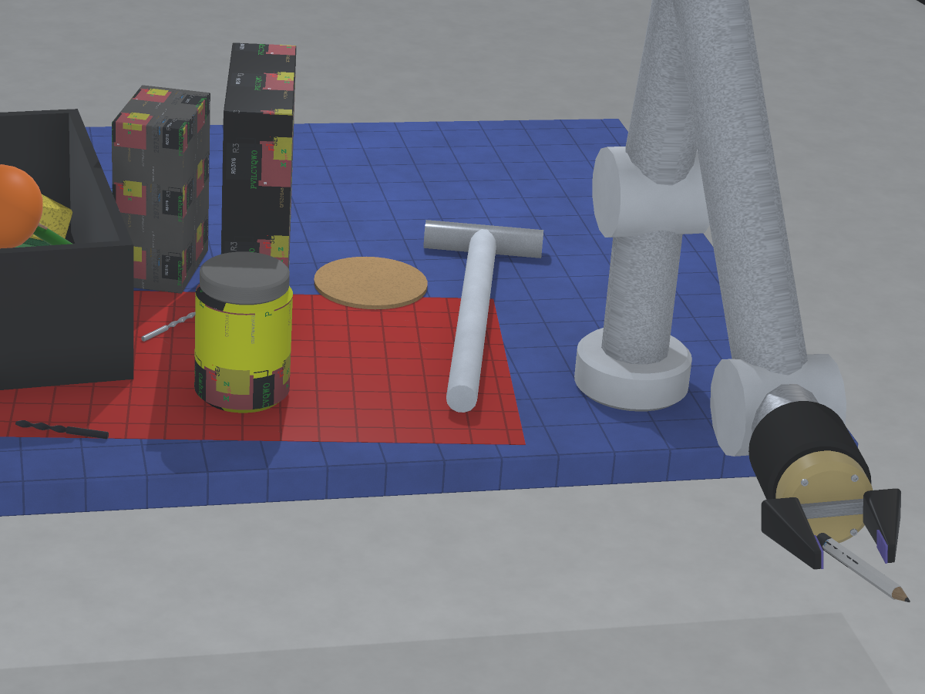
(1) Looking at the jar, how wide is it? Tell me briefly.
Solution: The jar: about 0.07m.
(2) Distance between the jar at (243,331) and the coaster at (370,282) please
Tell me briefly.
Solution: Looks like 0.28m.
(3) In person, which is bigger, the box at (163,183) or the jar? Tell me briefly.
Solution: The box is physically larger.
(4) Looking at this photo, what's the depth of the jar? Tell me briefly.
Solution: Estimated at 1.71m.
